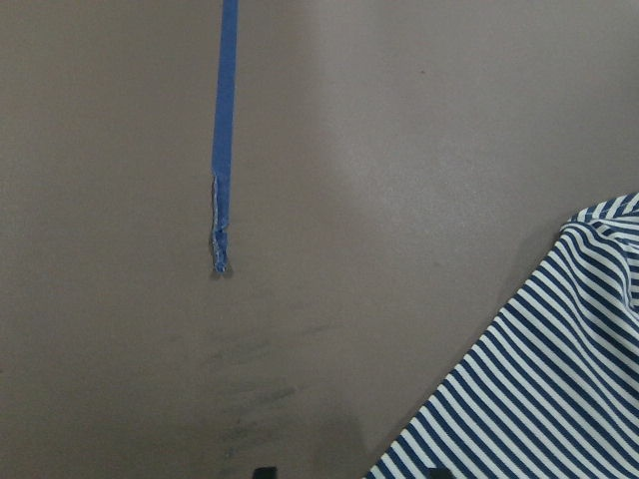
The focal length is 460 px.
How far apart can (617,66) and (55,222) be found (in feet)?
1.183

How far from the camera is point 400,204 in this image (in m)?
0.242

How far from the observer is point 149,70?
0.886 ft

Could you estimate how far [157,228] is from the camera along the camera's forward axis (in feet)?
0.724

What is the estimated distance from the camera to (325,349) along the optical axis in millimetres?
201

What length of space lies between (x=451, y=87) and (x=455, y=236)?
0.108 metres

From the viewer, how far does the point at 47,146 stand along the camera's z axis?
237mm

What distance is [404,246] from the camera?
0.230 meters

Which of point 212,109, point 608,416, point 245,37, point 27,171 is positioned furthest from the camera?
point 245,37

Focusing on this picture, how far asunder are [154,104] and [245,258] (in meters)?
0.109

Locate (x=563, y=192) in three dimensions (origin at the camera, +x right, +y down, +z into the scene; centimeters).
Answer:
(13.5, -2.8, 25.8)

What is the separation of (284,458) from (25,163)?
18.8 cm

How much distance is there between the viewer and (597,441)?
193mm

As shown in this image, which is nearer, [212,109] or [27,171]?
[27,171]

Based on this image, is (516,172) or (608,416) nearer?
(608,416)

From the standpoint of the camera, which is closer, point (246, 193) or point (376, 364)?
point (376, 364)

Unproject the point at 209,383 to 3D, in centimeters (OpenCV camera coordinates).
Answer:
(-4.5, 5.8, 18.9)

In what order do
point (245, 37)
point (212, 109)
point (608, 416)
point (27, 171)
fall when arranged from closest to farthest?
point (608, 416) → point (27, 171) → point (212, 109) → point (245, 37)

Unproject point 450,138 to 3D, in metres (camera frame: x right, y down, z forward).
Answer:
(0.075, -0.060, 0.268)

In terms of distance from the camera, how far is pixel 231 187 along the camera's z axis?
0.236 metres

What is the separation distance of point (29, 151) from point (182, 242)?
96 mm

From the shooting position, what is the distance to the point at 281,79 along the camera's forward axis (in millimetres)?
277

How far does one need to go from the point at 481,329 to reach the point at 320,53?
192 mm
